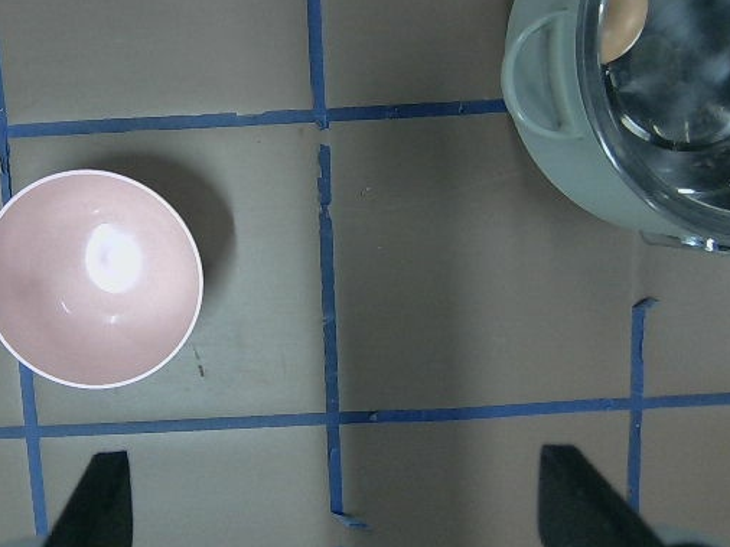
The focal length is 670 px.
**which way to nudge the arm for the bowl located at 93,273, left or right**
left

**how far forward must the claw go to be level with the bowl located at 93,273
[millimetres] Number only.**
345

